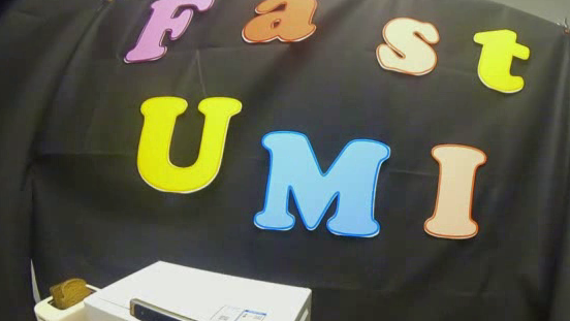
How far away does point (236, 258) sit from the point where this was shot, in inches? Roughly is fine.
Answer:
36 in
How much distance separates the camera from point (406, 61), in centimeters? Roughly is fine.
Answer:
91 cm
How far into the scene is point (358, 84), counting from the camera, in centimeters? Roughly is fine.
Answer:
92 cm
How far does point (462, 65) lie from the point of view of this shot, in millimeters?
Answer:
878 mm
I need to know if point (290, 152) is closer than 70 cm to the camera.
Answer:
No
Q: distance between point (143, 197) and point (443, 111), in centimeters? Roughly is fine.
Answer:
93 cm
